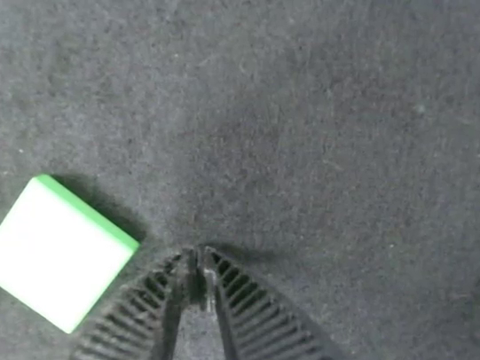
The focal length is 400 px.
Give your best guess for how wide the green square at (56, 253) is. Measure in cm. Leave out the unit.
3.5
